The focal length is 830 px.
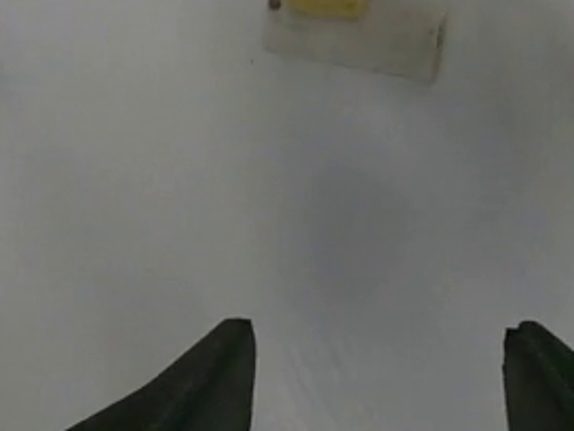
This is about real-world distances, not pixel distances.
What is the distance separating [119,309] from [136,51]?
0.09 metres

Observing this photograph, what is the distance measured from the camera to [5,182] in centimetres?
30.2

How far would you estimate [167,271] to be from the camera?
0.930 ft

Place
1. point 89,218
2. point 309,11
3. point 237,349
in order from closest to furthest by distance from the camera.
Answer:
point 237,349
point 309,11
point 89,218

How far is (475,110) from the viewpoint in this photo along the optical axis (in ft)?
0.81

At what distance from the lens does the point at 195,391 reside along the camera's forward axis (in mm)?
108

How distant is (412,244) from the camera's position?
0.836 feet

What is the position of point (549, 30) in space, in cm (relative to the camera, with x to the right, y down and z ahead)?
(7.7, -5.4, 23.7)

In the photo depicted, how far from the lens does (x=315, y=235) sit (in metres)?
0.27

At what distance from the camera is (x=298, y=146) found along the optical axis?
0.868 ft

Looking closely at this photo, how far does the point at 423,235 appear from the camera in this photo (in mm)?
254

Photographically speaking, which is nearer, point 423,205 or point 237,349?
point 237,349

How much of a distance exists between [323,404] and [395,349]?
0.03 m

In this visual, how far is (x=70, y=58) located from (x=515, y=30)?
0.15 m

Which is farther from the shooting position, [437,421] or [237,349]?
[437,421]

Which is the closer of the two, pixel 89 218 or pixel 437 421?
pixel 437 421

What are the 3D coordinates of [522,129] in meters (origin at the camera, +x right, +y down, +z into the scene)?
(0.070, -0.026, 0.241)

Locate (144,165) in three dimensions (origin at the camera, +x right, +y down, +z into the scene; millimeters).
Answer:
(-46, -16, 283)

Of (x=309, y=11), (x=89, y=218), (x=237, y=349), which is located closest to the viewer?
(x=237, y=349)

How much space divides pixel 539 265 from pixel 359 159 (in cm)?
6.4

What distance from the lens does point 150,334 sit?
288mm

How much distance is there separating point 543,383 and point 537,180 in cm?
14.2

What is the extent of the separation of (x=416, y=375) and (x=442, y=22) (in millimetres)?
108
